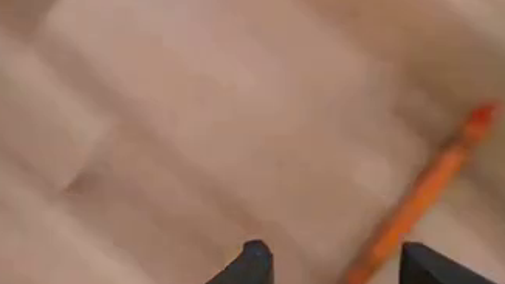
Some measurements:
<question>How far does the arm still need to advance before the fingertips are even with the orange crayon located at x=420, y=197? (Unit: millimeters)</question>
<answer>93 millimetres</answer>
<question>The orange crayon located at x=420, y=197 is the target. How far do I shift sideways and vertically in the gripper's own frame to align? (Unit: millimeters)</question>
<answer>right: 40 millimetres, down: 24 millimetres</answer>
